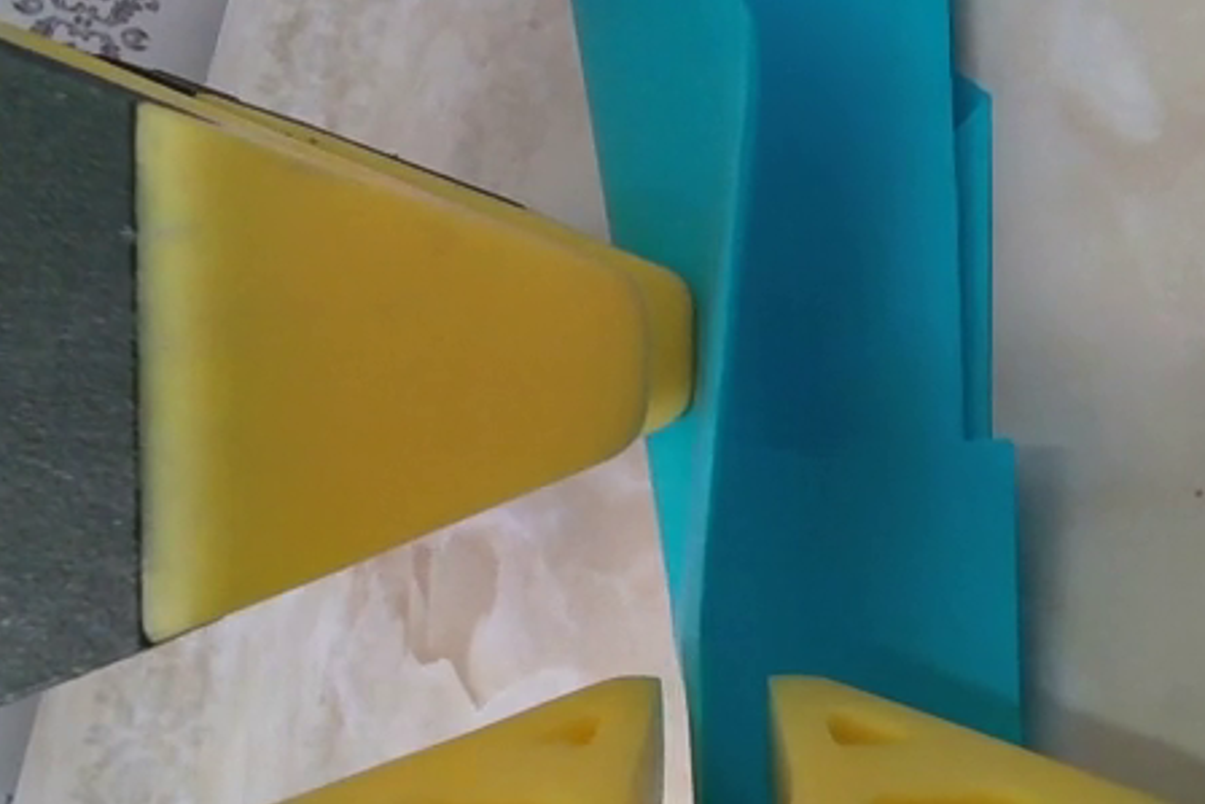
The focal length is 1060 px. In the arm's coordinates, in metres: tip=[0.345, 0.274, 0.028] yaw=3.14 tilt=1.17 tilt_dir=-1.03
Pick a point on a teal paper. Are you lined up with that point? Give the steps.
Teal paper: at (794, 154)
Going straight down, the gripper lands at: (721, 725)
Gap right in the picture: about 0.002 m
Gap up in the picture: about 0.065 m
Picture right, in the arm's axes = (cos(yaw), sin(yaw)) = (cos(3.14), sin(3.14)) = (-1.000, 0.002)
Picture up, in the arm's axes = (-sin(yaw), cos(yaw)) = (-0.002, -1.000)
Move = gap right * picture right + gap up * picture up = 0.002 * (-1.000, 0.002) + 0.065 * (-0.002, -1.000) = (-0.002, -0.065) m
Goal = tip + move = (0.345, 0.274) + (-0.002, -0.065) = (0.343, 0.209) m
Length of the move = sqrt((-0.002)^2 + (-0.065)^2) = 0.065 m
Lined up (within 0.02 m)? 0.065 >= 0.02, so no
